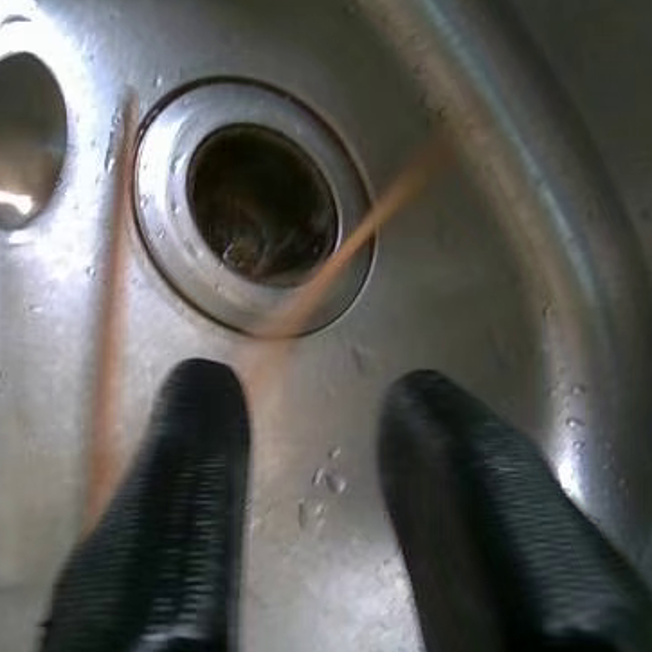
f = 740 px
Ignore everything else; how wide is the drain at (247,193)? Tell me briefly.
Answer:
Somewhere near 7.9cm.
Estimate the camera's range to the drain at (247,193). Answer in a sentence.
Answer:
The camera is 26.7cm from the drain at (247,193).
